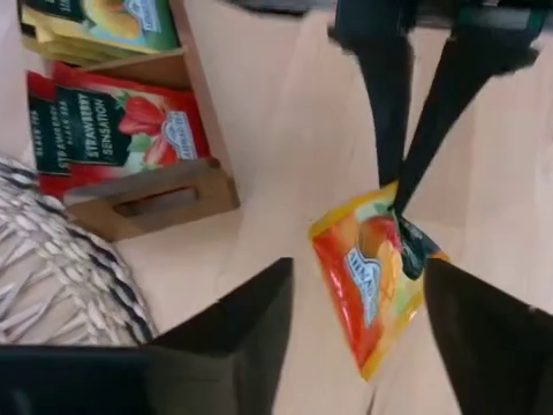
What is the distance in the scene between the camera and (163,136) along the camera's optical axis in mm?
208

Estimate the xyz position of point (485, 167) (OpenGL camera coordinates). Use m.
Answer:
(0.147, 0.028, -0.249)

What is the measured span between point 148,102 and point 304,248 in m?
0.12

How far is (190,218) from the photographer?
0.23 metres

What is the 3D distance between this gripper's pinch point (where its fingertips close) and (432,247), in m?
0.08

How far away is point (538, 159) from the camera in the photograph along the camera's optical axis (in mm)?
252

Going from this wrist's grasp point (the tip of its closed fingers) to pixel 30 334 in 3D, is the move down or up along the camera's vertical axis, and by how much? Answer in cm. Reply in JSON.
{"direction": "down", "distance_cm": 4.6}

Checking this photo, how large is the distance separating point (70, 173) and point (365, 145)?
17.3 cm

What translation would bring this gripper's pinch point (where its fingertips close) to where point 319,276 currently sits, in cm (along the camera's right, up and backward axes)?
(0.5, -2.1, -11.6)

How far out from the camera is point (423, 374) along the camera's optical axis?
0.679ft

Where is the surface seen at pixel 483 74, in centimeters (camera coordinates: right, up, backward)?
(7.0, 4.5, -12.0)

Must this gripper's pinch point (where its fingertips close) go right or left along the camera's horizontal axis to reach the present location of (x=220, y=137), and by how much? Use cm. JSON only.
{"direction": "left", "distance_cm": 5.0}

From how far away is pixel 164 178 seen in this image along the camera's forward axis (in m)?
0.17

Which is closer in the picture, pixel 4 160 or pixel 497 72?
pixel 497 72

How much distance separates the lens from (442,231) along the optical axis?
0.23 m

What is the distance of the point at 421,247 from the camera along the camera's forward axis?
16.4 centimetres

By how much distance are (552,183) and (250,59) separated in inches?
9.21

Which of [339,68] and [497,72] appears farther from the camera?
[339,68]

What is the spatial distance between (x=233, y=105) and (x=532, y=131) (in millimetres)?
220

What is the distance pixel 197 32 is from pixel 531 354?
285mm

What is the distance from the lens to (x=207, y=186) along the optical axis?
0.629 ft

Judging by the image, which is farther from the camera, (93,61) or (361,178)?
(361,178)

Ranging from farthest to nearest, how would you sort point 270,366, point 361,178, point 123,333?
point 361,178 → point 123,333 → point 270,366

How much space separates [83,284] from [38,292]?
23 mm

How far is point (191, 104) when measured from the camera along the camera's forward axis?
9.02 inches

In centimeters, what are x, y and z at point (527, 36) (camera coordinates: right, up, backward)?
(8.2, 5.6, -11.4)

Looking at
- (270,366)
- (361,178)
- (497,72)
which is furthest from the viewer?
(361,178)
